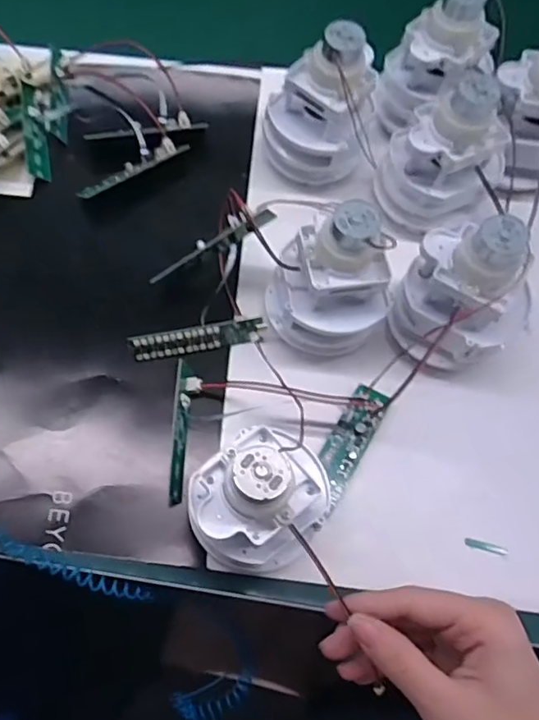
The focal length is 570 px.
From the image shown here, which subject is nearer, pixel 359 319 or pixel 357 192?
pixel 359 319

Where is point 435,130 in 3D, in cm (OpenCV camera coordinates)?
(9.2, -13.0, 37.1)

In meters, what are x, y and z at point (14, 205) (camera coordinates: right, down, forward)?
(-0.180, -0.107, 0.393)

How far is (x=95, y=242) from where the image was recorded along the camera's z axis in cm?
39.0

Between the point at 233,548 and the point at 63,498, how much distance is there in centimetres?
10.6

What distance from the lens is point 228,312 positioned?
1.205 feet

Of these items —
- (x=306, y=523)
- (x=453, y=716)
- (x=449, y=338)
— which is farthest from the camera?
(x=449, y=338)

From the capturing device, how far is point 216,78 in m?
0.46

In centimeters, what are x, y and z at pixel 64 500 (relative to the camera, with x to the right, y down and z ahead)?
(-11.8, 8.0, 30.5)

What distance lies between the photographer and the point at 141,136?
1.343 ft

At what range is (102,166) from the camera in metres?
0.41

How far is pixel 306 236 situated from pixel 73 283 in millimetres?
156

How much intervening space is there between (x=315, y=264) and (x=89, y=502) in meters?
0.18

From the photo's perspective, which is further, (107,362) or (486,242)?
(107,362)

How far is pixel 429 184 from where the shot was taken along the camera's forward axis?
388 millimetres

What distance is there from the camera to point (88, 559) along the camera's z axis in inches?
11.53

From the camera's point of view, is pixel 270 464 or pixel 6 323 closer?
pixel 270 464

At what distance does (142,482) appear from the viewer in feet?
1.04

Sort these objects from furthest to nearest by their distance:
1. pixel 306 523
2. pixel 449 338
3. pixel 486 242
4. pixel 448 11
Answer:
pixel 448 11
pixel 449 338
pixel 486 242
pixel 306 523

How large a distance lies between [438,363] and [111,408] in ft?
0.65

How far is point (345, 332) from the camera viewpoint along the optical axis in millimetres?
336

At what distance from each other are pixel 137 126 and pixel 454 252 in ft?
0.76

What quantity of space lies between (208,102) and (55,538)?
335 millimetres
